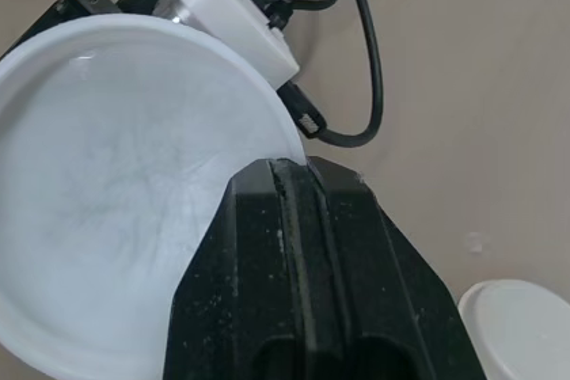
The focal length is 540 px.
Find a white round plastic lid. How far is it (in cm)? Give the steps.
Position in the image: (97, 149)
Opposite edges: (1, 341), (200, 33)
Size in pixels = √((200 - 1)² + (341 - 33)²) = 367 px
Actual size ≈ 6.4 cm
Depth = focal length × actual size / size in pixels = 540 × 6.4 / 367 = 9.4 cm
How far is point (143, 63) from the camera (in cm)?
10.0
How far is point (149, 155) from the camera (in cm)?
10.5
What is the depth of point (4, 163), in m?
0.096
